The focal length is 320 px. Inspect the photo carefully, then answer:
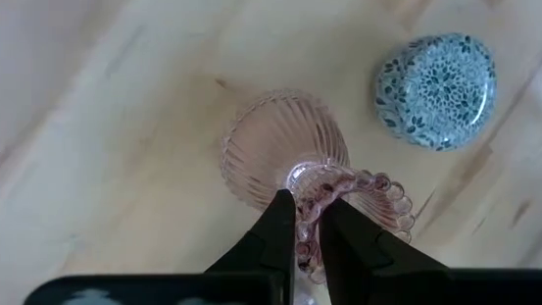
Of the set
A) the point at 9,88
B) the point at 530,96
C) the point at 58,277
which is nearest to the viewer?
the point at 9,88

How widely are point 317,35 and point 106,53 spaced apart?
110 mm

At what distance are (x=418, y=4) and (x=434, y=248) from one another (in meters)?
0.171

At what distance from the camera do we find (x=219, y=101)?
0.577ft

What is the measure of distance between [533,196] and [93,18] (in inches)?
12.75

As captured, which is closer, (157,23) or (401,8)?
(157,23)

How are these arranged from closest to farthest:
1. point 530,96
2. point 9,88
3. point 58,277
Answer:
1. point 9,88
2. point 58,277
3. point 530,96

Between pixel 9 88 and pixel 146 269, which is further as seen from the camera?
pixel 146 269

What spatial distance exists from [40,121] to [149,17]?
74mm

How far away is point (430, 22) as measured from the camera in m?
0.193

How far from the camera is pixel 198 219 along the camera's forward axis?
0.616ft

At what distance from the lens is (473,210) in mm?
234

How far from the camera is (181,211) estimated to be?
0.185 m

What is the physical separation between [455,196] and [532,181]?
0.241ft

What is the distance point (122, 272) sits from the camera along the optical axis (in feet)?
0.626

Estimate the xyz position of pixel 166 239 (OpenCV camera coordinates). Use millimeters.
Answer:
(-61, 51, 186)

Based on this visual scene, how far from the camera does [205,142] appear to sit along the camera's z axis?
17.9cm

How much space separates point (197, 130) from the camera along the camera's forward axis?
177 mm

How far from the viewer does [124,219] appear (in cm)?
17.9

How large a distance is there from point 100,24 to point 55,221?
10.4 cm

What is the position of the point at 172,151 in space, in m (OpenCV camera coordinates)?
(-0.053, -0.001, 0.176)

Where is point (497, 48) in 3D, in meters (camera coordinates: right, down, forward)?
(0.152, -0.070, 0.208)

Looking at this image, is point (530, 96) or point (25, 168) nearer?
point (25, 168)
